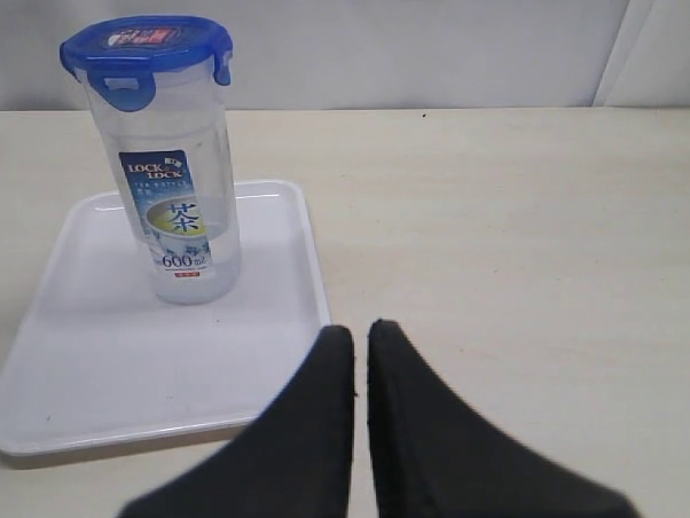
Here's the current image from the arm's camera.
Tell me the distance between the lid at (146, 44) and the tray at (111, 371). Answer in centimetres. No need to be exact.
Answer: 20 cm
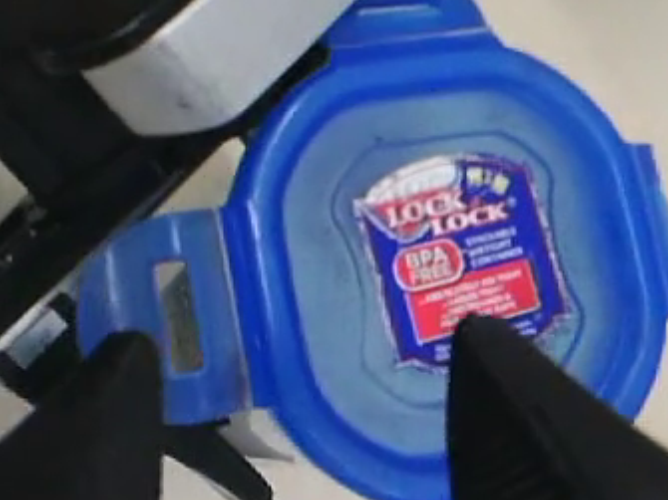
Tell me the distance between the lid at (467, 255) and the spot at (511, 277). Answer in centimetres. No need to be exact.
Answer: 1 cm
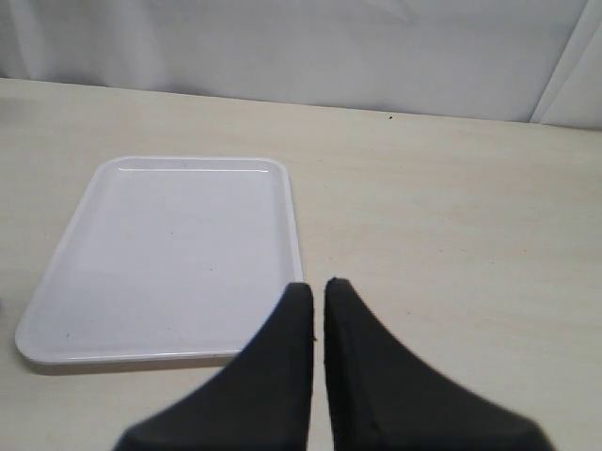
Tell me the distance between the spot at (430, 215) and the tray at (170, 244). Answer in centimetres. No need to be exact.
Answer: 26 cm
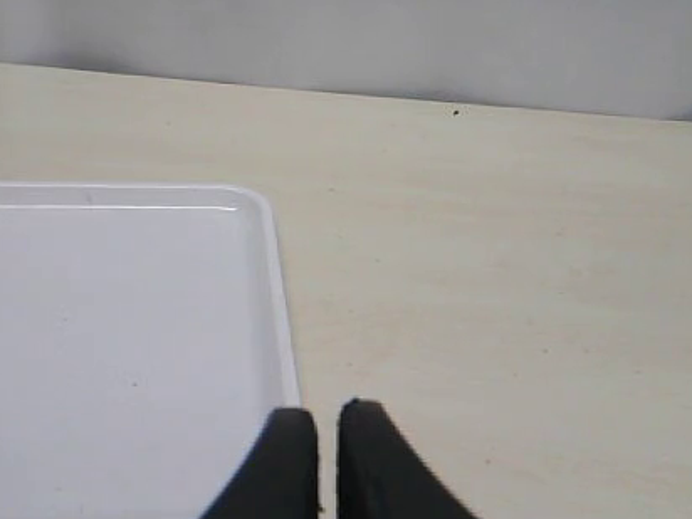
Tell me the distance between the tray at (62, 358) and the spot at (121, 177). Answer in centimetres. No need to be exact.
Answer: 18 cm
